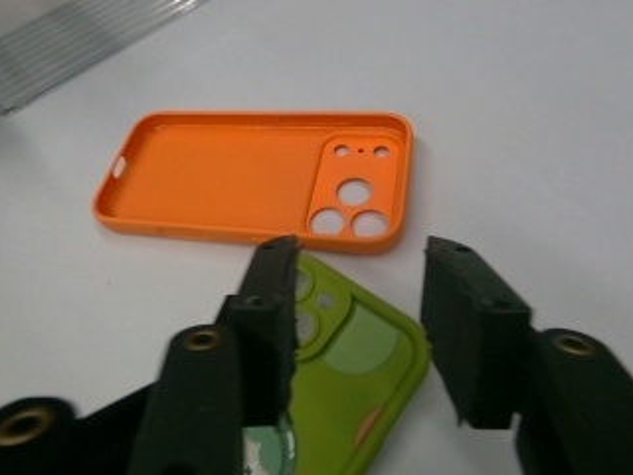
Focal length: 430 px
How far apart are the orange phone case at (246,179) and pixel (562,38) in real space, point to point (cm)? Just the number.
19.0
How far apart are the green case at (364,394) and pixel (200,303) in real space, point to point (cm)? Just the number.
8.2
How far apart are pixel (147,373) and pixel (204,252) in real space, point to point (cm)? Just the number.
5.7
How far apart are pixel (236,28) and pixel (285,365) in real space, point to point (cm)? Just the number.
26.8
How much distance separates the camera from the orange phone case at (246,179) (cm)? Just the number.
21.7
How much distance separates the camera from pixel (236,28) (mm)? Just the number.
287
